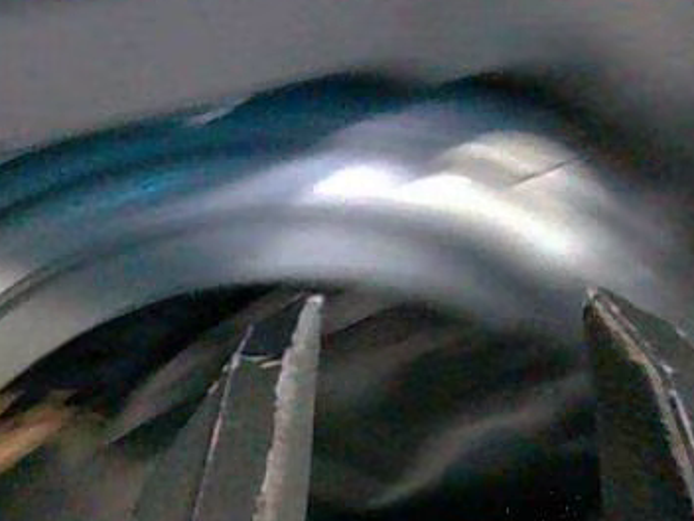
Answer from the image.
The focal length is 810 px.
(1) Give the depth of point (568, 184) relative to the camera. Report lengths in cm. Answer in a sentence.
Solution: Point (568, 184) sits 38.4 cm from the camera.
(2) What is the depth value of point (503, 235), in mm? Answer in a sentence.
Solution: Point (503, 235) appears at a camera distance of 392 mm.
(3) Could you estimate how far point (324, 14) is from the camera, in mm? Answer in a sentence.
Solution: Point (324, 14) appears at a camera distance of 286 mm.
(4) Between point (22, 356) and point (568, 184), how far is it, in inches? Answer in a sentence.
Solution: Going straight from point (568, 184) to point (22, 356) covers 10.4 in.
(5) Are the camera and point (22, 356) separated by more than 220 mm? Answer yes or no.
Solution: yes
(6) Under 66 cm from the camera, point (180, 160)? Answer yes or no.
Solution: yes
